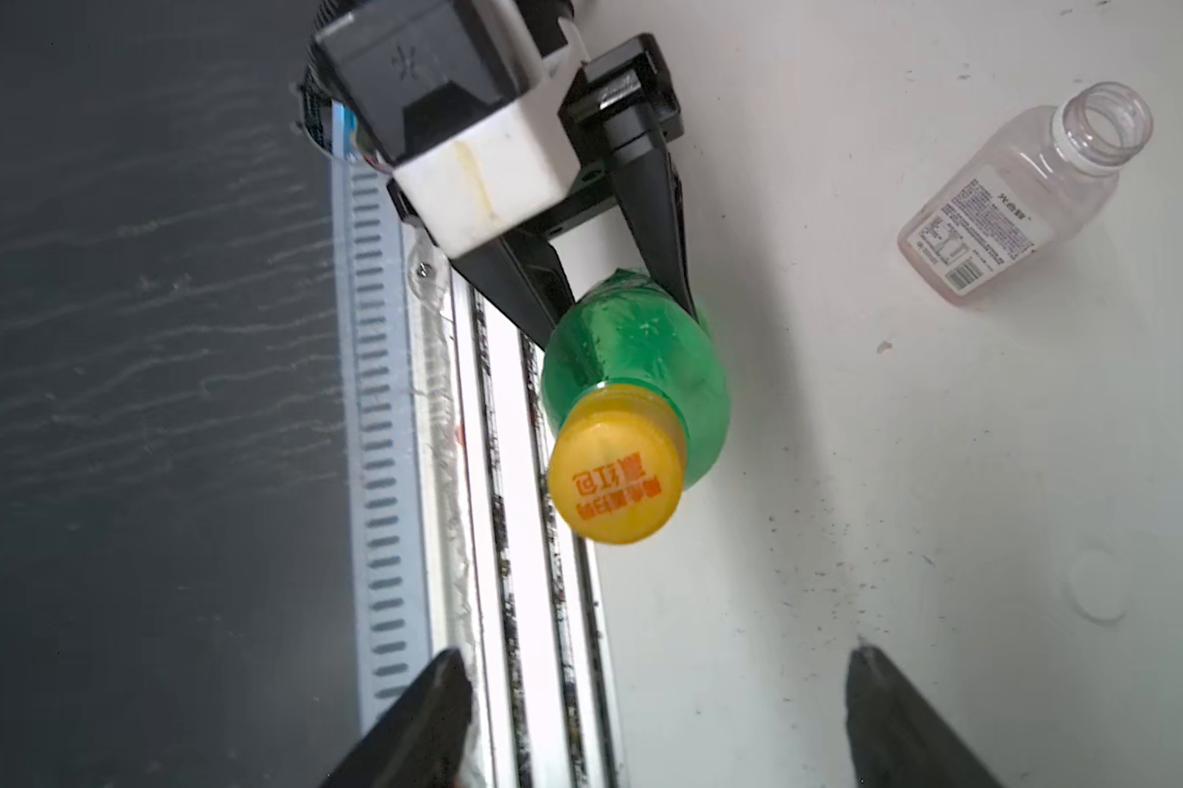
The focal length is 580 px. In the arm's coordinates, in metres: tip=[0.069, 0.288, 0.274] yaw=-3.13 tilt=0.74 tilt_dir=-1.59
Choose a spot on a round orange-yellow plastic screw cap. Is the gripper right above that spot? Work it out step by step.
Round orange-yellow plastic screw cap: pixel (617, 473)
Spot straight below the gripper: (652, 564)
Offset right in the image ~ -0.009 m
Offset up in the image ~ 0.032 m
Image right, in the arm's axes = (cos(yaw), sin(yaw)) = (cos(-3.13), sin(-3.13)) = (-1.000, -0.012)
Image up, in the arm's axes = (-sin(yaw), cos(yaw)) = (0.012, -1.000)
Move = offset right * image right + offset up * image up = -0.009 * (-1.000, -0.012) + 0.032 * (0.012, -1.000) = (0.009, -0.032) m
New position = tip + move = (0.069, 0.288) + (0.009, -0.032) = (0.078, 0.256) m
Length of the move = sqrt(0.009**2 + (-0.032)**2) = 0.033 m
Lined up (within 0.02 m)? 0.033 >= 0.02, so no
